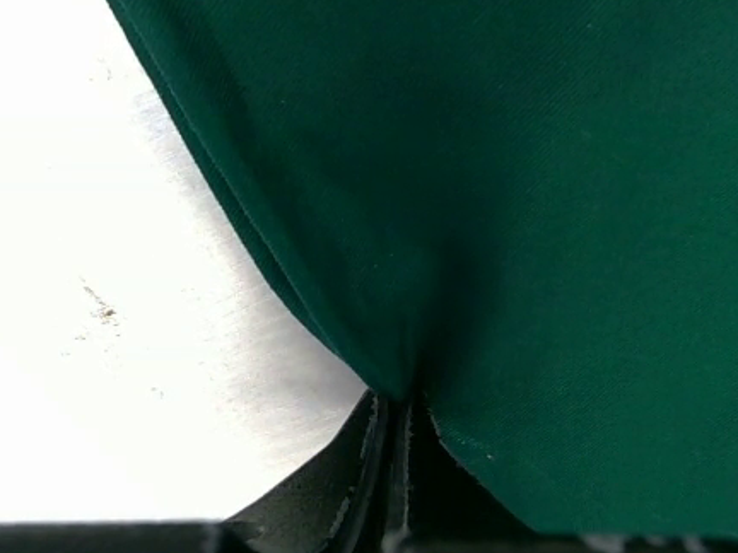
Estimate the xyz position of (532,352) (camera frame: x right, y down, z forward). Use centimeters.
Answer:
(3.5, 1.6, 14.1)

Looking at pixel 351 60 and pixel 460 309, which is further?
pixel 460 309

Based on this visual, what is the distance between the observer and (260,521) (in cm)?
7.5

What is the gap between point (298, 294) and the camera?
0.13 m

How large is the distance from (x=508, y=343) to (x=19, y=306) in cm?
9.8

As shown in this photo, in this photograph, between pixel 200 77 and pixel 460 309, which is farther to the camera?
pixel 460 309

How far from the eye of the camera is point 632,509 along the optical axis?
16.7cm

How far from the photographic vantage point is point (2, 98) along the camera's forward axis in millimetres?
117

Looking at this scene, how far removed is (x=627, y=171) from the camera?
124 millimetres

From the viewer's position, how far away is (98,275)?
0.13m

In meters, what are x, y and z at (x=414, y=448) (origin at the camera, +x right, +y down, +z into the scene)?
(0.007, 0.027, 0.102)

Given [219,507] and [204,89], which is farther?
[219,507]

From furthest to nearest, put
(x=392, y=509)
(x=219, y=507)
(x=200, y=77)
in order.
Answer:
(x=219, y=507) > (x=200, y=77) > (x=392, y=509)

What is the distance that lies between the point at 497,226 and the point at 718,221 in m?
0.04

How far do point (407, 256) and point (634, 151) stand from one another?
0.05 metres

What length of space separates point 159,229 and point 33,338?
38mm

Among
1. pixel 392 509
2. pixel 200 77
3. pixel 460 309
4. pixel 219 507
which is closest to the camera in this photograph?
pixel 392 509

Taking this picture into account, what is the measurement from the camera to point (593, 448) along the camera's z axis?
15.6cm

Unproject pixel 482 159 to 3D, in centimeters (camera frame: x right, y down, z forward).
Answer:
(2.1, -2.1, 12.2)

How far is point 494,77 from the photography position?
0.12 metres

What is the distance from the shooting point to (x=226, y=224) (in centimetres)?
12.8

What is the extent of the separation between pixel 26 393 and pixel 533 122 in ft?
0.39

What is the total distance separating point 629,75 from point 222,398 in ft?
0.34
